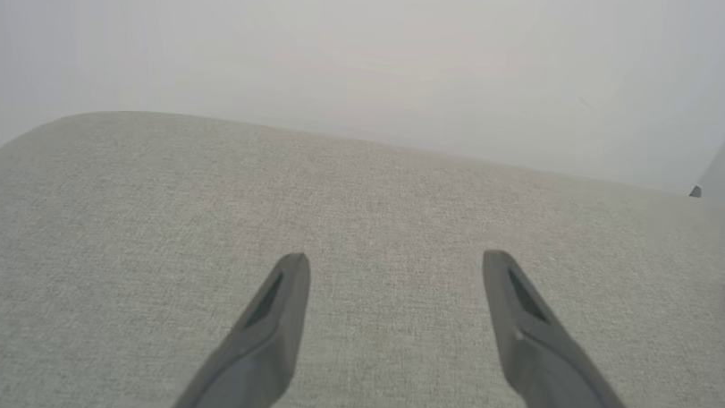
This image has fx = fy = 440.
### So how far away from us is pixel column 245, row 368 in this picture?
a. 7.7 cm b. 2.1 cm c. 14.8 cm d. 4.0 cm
a.

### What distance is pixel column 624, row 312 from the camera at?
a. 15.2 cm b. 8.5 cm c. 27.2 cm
c.

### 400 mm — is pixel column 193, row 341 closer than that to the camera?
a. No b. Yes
b.

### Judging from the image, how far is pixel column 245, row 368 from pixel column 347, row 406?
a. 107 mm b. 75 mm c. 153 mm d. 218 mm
c.

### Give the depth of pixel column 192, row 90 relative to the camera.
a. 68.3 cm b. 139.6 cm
a.

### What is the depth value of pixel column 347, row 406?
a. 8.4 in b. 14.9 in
a.

